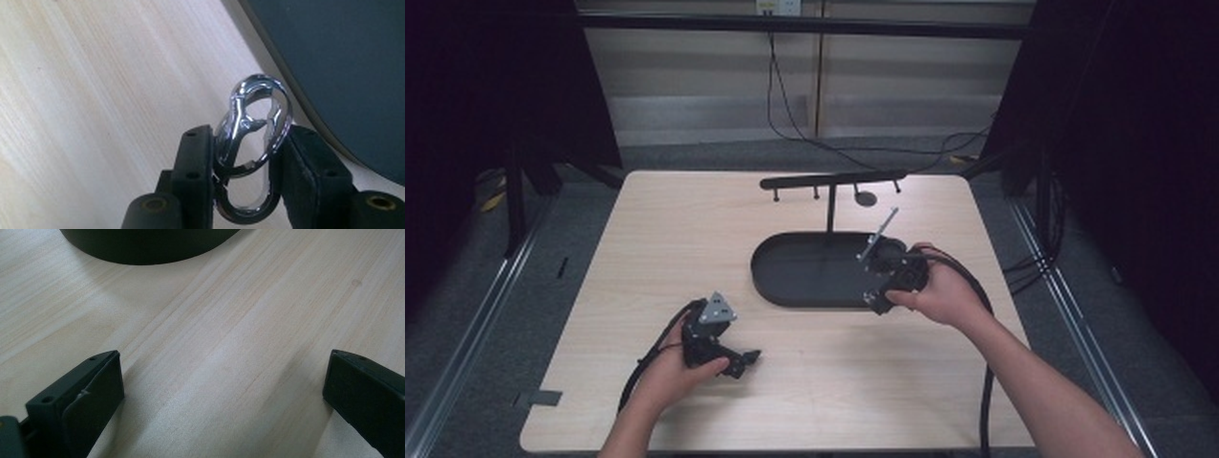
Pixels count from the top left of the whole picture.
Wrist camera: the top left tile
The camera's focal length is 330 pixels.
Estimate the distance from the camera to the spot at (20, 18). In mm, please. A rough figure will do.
Somewhere near 190 mm.
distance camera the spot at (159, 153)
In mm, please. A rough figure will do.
Approximately 183 mm.
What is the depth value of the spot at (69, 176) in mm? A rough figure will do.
About 188 mm.
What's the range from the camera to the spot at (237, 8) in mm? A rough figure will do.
About 178 mm from the camera.
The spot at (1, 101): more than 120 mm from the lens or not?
yes
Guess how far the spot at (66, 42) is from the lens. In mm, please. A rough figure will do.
It's 187 mm away.
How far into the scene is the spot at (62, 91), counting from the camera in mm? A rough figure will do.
Close to 188 mm.
